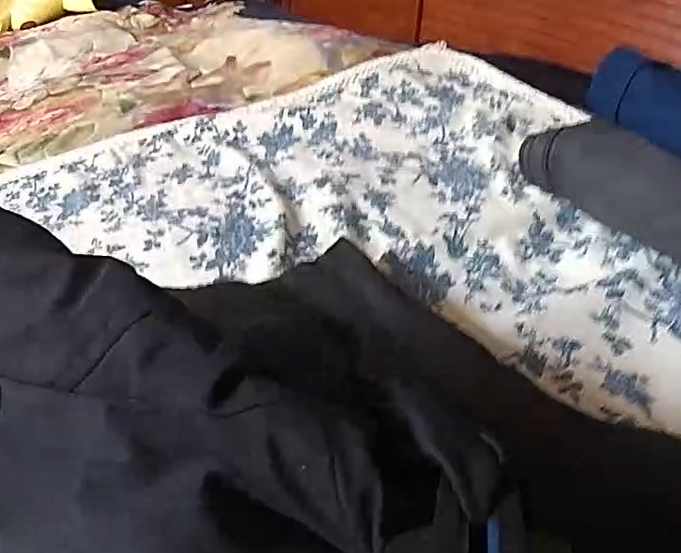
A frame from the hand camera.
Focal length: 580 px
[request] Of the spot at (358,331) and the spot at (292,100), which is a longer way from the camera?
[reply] For the spot at (358,331) versus the spot at (292,100), the deeper object is the spot at (292,100).
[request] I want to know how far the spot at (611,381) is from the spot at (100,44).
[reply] The spot at (100,44) lies at a distance from the spot at (611,381) of about 140.2 centimetres.
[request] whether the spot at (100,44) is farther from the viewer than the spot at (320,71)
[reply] yes
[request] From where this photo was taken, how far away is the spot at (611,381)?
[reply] Relative to the camera, the spot at (611,381) sits at a depth of 29.7 centimetres.
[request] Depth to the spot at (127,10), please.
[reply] The photo places the spot at (127,10) at a depth of 142.3 centimetres.
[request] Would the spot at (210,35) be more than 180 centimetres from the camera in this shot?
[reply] no
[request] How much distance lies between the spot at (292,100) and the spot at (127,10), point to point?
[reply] The Euclidean distance from the spot at (292,100) to the spot at (127,10) measures 103.7 centimetres.
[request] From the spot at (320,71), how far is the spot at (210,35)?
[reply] The 3D distance between the spot at (320,71) and the spot at (210,35) comes to 53.4 centimetres.
